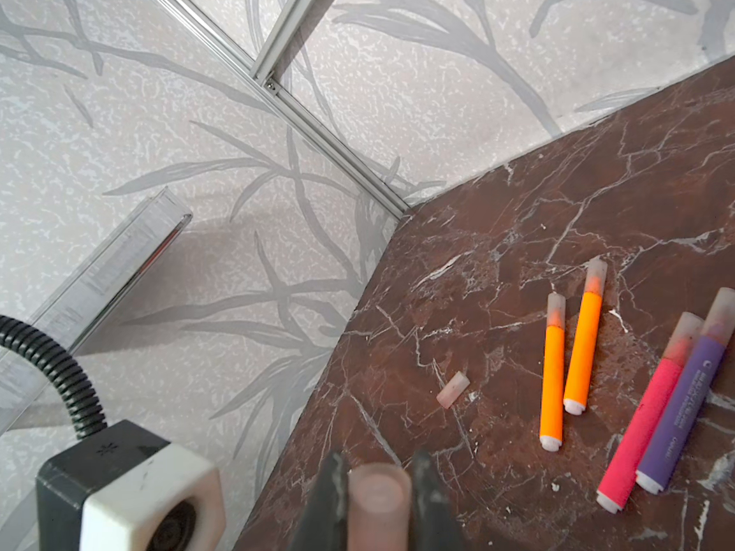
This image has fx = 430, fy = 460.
How far should the hand move laterally to line up with the pink-red pen at (646, 414)? Measure in m. Tell me briefly. -> Should be 0.181 meters to the right.
my fingertips and the loose cap at (452, 390): how far apart? Measure in m. Tell me briefly. -> I'd put it at 0.374 meters.
tcp to the purple pen at (686, 401) along the approach axis, how far
Measure in m. Tell me briefly. -> 0.128 meters in the pointing direction.
Is the gripper going to be short of the pink-red pen at (646, 414) even after moving 0.1 meters in the direction it points? -> Yes
How far apart sideways are the gripper tips and the purple pen at (686, 401), and in what direction? Measure in m. Tell me briefly. -> Maybe 0.198 meters to the right.
